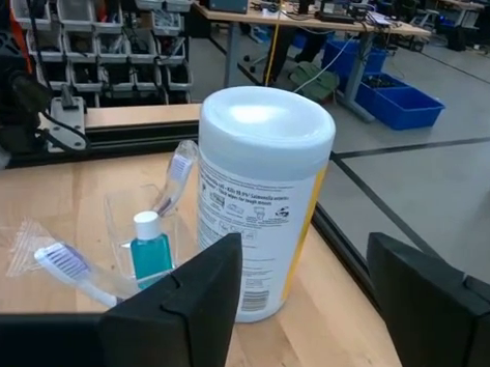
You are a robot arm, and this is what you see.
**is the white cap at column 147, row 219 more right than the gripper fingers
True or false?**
False

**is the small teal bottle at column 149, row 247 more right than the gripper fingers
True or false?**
False

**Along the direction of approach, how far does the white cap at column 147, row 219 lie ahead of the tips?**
The white cap at column 147, row 219 lies ahead of the gripper tips, along the gripper axis, by 7.2 inches.

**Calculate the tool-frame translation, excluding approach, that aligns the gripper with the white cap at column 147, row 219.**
To center the white cap at column 147, row 219 on the tool axis, the gripper moves 5.0 inches left and 3.1 inches down.

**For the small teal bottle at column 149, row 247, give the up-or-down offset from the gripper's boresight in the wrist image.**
Measured in the wrist cam image, the small teal bottle at column 149, row 247's vertical distance from the end effector's aim line is 4.3 inches down.

